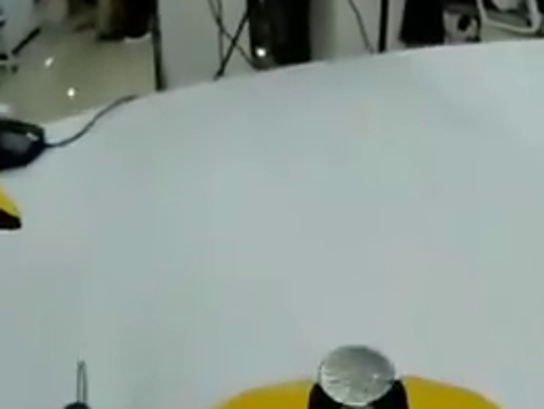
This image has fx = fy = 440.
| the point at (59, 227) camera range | 28.9 cm |
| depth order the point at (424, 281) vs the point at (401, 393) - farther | the point at (424, 281) |
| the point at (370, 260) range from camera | 23.7 cm |
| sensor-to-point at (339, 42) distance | 190.8 cm |
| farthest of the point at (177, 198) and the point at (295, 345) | the point at (177, 198) |
